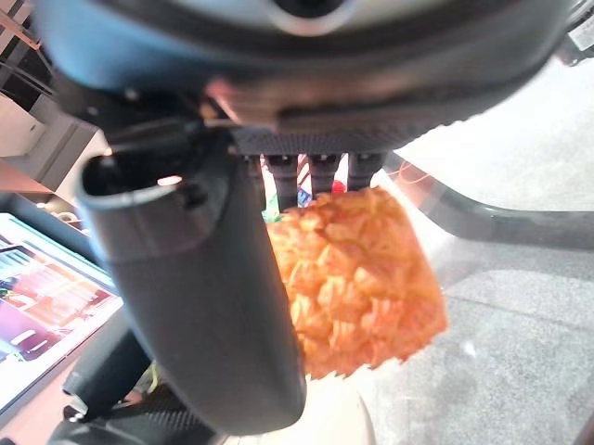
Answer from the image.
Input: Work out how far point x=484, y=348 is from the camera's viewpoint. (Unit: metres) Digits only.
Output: 0.511
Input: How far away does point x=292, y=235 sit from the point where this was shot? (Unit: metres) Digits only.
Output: 0.107
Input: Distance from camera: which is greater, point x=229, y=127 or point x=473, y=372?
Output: point x=473, y=372
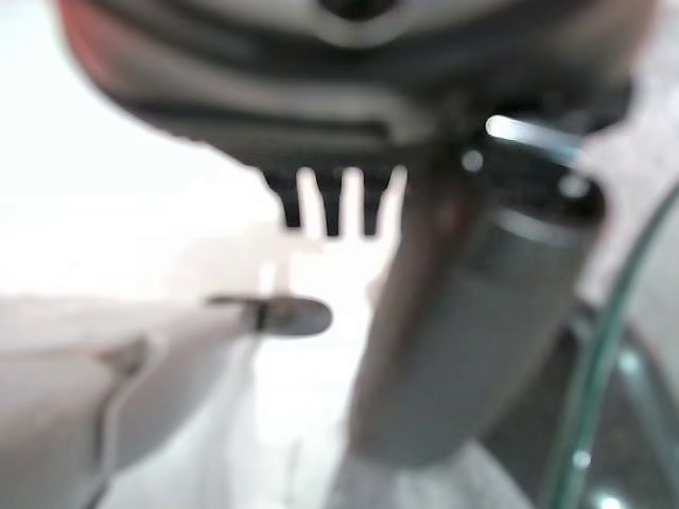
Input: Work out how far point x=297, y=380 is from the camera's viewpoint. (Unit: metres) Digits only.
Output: 0.485
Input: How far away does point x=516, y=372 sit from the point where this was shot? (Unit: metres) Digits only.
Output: 0.064
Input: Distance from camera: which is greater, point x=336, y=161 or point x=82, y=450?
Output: point x=82, y=450
